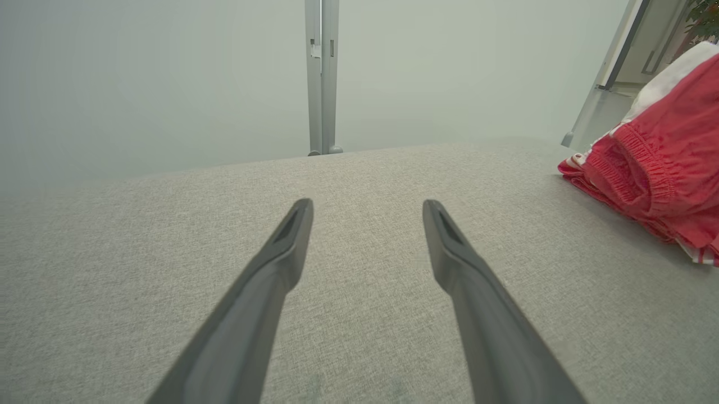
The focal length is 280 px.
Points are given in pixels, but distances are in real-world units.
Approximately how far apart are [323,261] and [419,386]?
0.355 ft

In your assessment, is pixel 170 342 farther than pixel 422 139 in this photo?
No

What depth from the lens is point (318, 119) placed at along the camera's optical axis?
689 millimetres

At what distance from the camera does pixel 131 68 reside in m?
0.48

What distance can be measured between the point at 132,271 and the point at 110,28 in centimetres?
48.2

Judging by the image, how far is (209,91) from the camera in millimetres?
548

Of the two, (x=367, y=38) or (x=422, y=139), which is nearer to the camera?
(x=367, y=38)

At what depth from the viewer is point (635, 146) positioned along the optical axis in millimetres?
270

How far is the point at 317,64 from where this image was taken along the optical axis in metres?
0.62

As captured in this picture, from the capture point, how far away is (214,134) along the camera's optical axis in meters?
0.60

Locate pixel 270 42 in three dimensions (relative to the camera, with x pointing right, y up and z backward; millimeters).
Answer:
(-180, 306, -549)

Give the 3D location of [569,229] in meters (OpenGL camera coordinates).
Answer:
(0.227, -0.039, -0.291)

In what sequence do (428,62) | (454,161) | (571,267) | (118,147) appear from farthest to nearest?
(428,62), (118,147), (454,161), (571,267)

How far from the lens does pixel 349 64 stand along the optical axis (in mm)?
636

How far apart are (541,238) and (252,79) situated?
1.899ft

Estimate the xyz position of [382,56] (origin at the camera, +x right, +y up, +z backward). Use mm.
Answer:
(54, 323, -644)

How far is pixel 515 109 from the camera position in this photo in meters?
0.82

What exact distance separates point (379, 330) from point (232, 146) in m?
0.58

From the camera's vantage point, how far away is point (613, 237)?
0.947 feet

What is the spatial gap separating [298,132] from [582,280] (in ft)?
2.00

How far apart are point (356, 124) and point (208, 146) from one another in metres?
0.36

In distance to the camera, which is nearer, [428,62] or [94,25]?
[94,25]

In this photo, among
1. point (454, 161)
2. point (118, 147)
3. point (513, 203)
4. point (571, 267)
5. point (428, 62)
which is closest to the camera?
point (571, 267)
